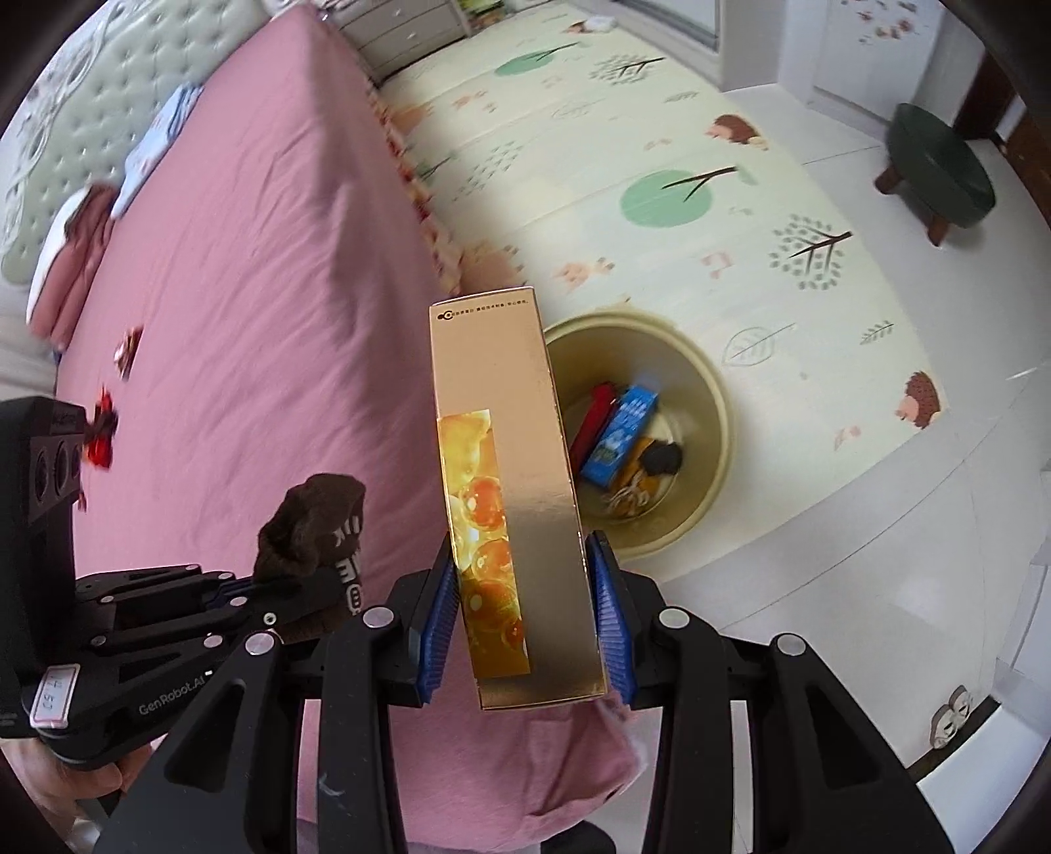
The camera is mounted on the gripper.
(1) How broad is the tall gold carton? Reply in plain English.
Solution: About 1.4 inches.
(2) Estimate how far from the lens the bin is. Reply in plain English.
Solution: Depth: 16.3 inches.
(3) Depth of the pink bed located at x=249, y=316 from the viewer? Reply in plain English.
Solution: Looks like 10.9 inches.
